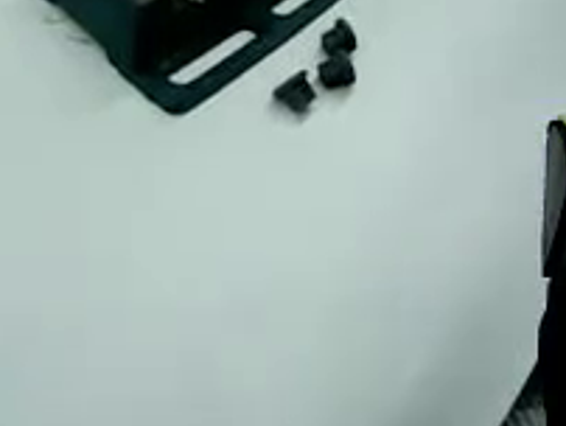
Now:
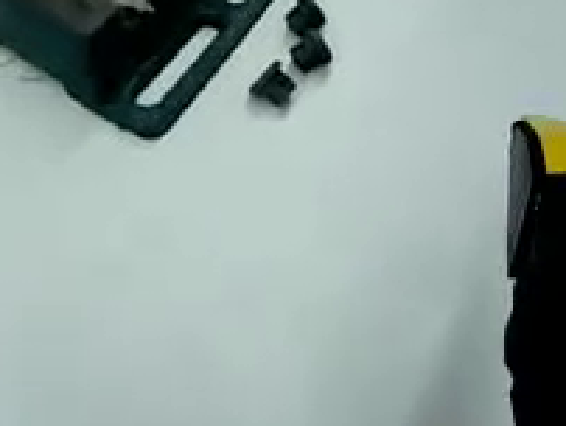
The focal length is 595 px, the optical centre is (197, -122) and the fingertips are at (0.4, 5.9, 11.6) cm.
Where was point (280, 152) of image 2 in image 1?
[295, 153]
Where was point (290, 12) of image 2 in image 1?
[326, 32]
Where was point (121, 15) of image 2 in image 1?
out of view
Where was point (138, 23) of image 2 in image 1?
[186, 10]
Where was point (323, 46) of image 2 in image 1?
[350, 68]
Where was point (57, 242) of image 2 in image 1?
[67, 187]
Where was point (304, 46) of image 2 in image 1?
[332, 64]
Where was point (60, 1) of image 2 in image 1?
out of view
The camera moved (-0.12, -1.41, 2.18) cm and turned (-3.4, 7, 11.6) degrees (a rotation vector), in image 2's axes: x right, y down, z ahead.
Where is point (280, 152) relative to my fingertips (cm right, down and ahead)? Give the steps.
Same point in image 1: (295, 153)
Lens distortion: large, but it has little effect on this depth
With the camera's turn undone = (295, 153) rotated by (3.4, -7, -11.6) degrees = (268, 90)
Disparity in y = 90 − 152 = -62 px
Pixels from centre = 90 − (-122) = 212 px
Depth = (focal length × move down − pixels from centre × move ahead) / disparity = (595 × (-1.41) − 212 × 2.18) / (-62) = (-838.95 − 462.16) / (-62) = -1301.11 / (-62) = 21.0 cm
Right of the camera ≈ 3.2 cm
Down from the camera ≈ 10.5 cm
From the fingertips = (right, down, depth) − fingertips = (3.2, 10.5, 21.0) − (0.4, 5.9, 11.6) = (2.8, 4.6, 9.4) cm
Would the fingertips close on that exact spot? no
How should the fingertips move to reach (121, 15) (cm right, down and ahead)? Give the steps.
Same point in image 1: out of view, so can't triangulate
Depth by eye ≈ 23.9 cm
Right of the camera = (x − centre x) × depth / focal length = (121 − 197) × 23.9 / 595 = -3.1 cm
Down from the camera = (y − centre y) × depth / focal length = (15 − (-122)) × 23.9 / 595 = 5.5 cm
From the fingertips = (right, down, depth) − fingertips = (-3.1, 5.5, 23.9) − (0.4, 5.9, 11.6) = (-3.5, -0.4, 12.3) cm
Would the fingertips close on that exact spot? no
